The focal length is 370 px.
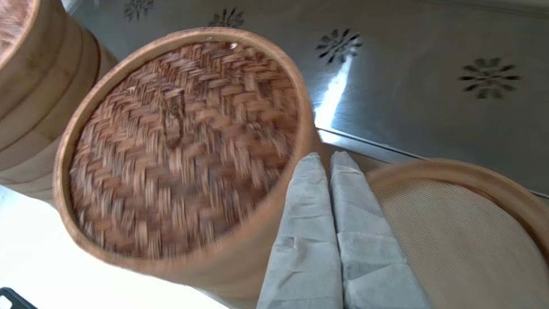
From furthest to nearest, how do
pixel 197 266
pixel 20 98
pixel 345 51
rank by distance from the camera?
1. pixel 345 51
2. pixel 20 98
3. pixel 197 266

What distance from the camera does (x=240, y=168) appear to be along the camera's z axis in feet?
1.16

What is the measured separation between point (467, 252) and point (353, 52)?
1.445 feet

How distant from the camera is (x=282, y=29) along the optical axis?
0.79 meters

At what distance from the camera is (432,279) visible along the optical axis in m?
0.38

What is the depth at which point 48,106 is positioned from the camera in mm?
516

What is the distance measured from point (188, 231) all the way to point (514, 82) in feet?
1.79

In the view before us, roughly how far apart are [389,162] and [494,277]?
0.26m

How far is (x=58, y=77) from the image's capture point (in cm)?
52.0

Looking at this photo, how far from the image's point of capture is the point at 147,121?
0.42m

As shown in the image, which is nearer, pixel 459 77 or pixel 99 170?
pixel 99 170

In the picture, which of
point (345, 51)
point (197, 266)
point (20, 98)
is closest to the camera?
point (197, 266)

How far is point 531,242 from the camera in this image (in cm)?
36.4

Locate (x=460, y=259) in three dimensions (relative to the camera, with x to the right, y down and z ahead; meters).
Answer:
(0.202, 0.114, 0.381)

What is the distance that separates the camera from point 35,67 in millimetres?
489

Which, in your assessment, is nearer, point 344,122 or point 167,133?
point 167,133

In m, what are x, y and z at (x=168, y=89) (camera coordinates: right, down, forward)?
(-0.118, -0.073, 0.424)

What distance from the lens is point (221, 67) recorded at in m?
0.41

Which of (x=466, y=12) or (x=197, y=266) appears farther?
(x=466, y=12)

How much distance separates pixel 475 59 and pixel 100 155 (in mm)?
588

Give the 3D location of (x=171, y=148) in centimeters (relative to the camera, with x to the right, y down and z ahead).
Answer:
(-10.7, -0.6, 39.2)

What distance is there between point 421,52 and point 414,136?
0.17 meters

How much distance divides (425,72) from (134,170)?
49.7 centimetres
